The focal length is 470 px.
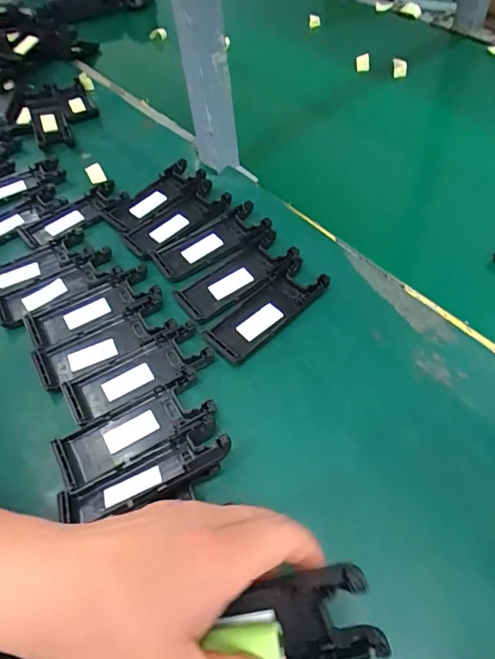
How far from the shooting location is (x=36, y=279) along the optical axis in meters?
0.404

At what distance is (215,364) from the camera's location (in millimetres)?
347

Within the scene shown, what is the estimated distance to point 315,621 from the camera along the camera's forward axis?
0.667ft

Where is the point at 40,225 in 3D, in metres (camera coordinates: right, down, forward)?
(-0.197, -0.100, 0.448)

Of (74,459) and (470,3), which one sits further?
(470,3)

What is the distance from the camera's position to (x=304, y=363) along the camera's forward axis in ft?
1.112

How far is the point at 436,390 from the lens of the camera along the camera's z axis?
32.1 centimetres

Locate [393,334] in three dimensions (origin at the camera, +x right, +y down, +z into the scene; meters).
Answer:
(0.109, 0.004, 0.350)

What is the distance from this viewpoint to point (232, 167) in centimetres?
48.8

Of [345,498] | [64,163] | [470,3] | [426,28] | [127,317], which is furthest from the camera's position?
[426,28]

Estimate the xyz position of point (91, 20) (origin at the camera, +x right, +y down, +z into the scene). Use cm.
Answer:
(-28.5, -56.4, 85.8)

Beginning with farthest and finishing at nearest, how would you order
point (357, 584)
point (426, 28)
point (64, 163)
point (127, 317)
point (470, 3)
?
1. point (426, 28)
2. point (470, 3)
3. point (64, 163)
4. point (127, 317)
5. point (357, 584)

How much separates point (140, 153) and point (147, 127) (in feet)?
0.150

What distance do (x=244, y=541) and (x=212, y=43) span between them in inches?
15.55

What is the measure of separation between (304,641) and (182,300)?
0.248 m

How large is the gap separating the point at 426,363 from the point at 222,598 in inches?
8.68

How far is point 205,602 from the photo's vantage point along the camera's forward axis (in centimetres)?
17.4

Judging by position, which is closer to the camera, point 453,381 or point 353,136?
point 453,381

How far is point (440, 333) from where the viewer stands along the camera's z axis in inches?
13.98

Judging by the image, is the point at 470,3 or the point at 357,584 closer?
the point at 357,584

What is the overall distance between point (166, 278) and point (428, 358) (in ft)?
0.699

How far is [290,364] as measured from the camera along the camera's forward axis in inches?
13.39

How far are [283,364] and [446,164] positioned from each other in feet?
1.927
